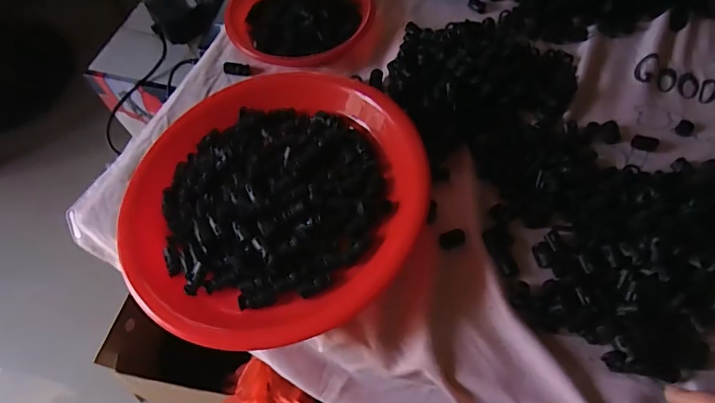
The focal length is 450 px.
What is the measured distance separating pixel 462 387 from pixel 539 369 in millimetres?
57

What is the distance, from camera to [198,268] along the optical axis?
0.357 meters

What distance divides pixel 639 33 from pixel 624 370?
0.351m

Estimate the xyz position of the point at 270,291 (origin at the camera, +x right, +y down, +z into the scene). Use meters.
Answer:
(-0.067, 0.069, 0.350)

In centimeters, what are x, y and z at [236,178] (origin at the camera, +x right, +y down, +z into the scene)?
(-10.5, -2.0, 39.3)

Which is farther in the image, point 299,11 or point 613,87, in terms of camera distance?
point 299,11

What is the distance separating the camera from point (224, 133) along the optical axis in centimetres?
43.1

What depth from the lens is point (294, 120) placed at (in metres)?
0.430

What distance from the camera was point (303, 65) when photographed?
486 mm

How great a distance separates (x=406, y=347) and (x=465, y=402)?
5.7 cm

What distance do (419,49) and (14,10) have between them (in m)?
1.370

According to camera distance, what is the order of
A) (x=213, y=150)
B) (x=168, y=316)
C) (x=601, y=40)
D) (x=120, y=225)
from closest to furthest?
1. (x=168, y=316)
2. (x=120, y=225)
3. (x=213, y=150)
4. (x=601, y=40)

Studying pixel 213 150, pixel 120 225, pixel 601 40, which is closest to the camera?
pixel 120 225

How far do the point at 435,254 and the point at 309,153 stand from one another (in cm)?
13.8

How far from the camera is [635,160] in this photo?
0.405 m

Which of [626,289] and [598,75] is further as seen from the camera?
[598,75]

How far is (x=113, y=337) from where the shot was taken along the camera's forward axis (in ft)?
2.250

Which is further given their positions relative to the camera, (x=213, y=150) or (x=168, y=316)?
(x=213, y=150)

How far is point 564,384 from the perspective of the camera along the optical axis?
1.039 feet

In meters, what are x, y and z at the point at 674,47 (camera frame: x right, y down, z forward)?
(0.326, -0.158, 0.468)

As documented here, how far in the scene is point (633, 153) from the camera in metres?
0.411

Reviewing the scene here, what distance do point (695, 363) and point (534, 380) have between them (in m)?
0.114

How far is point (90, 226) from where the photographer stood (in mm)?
410
